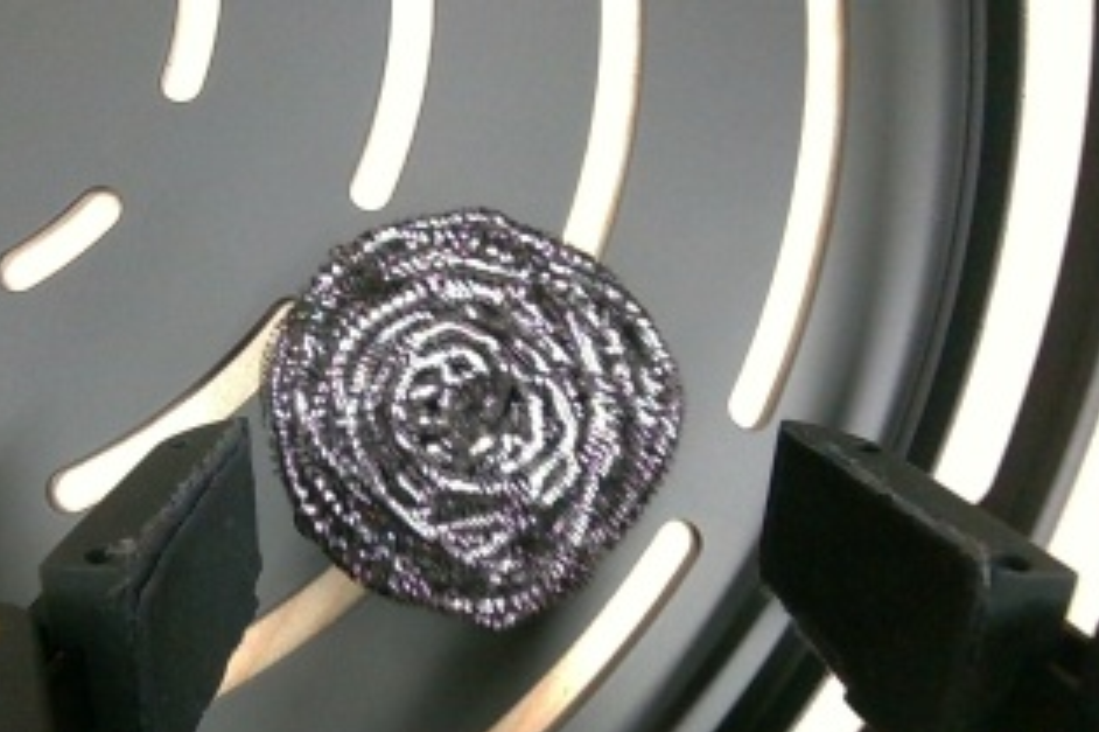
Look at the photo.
Operator: For grasp planning: is the width of the steel wool scourer less than 3.4 centimetres? Answer yes or no.
Robot: no
Operator: To drag the dark slotted tray at pixel column 19, row 141 across to the steel wool scourer, does it go up or down in the image?
Robot: down
Operator: Moving the dark slotted tray at pixel column 19, row 141 horizontally to reach the steel wool scourer: right or left?
Robot: right
